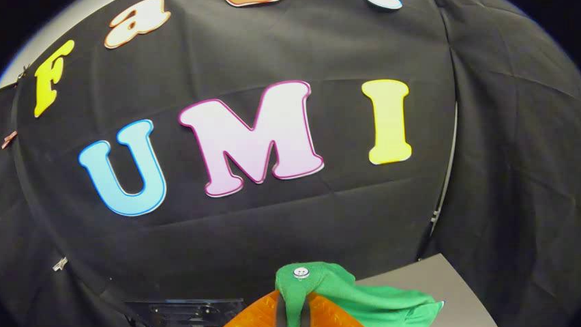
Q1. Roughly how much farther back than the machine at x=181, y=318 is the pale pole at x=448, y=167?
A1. 15.7 inches.

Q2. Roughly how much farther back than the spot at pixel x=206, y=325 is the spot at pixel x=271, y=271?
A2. 15.8 inches.

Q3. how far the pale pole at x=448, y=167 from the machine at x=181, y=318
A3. 41.7 inches.

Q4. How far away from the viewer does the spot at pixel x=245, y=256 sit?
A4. 28.0 inches.

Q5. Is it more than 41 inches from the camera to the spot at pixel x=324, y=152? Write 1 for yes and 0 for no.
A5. 0

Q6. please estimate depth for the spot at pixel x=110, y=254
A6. 24.0 inches.

